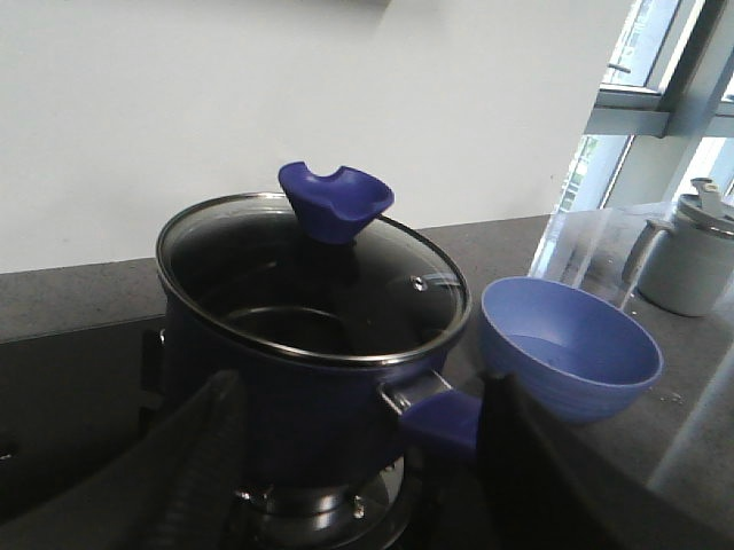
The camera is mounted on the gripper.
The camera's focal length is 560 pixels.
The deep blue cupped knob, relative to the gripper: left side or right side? left
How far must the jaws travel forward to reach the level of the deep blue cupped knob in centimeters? 16.8
